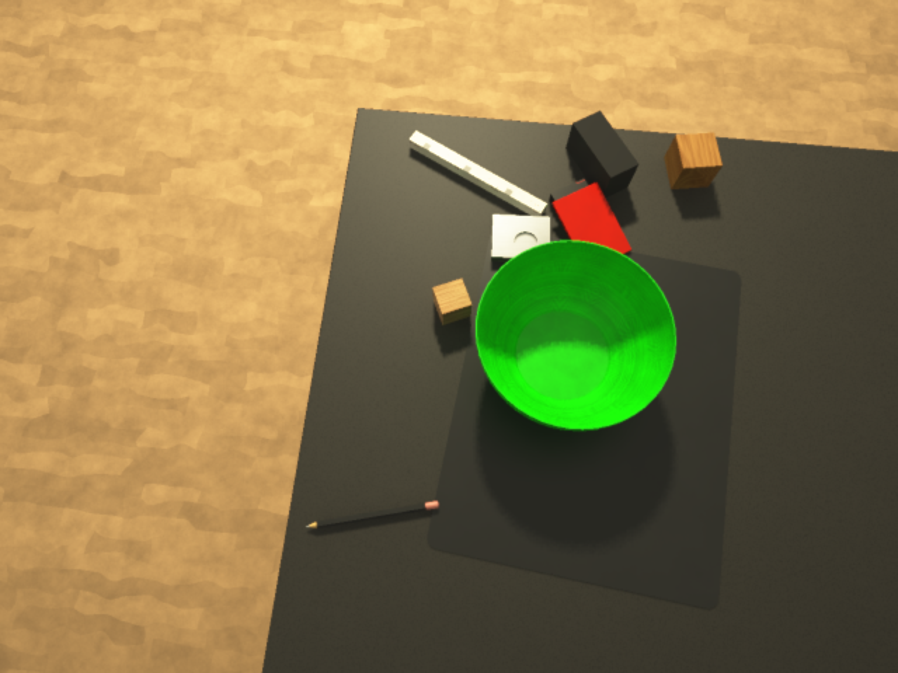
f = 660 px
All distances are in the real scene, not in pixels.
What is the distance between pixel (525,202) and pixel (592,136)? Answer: around 12 centimeters
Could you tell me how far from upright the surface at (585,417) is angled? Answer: around 37 deg
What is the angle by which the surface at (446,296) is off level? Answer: around 1 deg
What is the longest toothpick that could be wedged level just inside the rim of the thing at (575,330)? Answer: around 21 centimeters
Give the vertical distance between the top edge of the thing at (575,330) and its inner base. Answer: around 9 centimeters
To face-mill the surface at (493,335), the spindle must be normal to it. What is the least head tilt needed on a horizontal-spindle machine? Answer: around 37 deg
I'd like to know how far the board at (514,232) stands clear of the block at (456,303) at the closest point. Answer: around 6 centimeters
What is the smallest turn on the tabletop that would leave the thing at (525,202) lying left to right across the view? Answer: around 33 deg
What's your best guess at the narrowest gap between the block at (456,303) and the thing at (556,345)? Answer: around 3 centimeters
